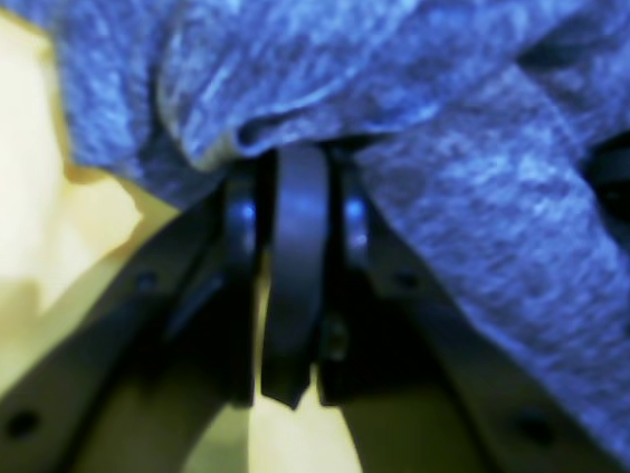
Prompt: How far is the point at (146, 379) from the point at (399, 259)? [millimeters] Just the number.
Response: 40

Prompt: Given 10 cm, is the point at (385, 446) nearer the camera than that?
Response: yes

